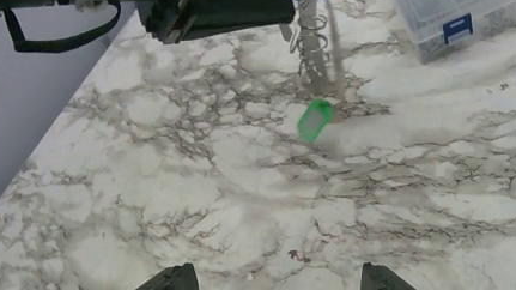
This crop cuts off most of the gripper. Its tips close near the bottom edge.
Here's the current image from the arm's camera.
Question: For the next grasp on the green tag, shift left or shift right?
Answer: right

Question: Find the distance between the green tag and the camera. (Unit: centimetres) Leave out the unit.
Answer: 49

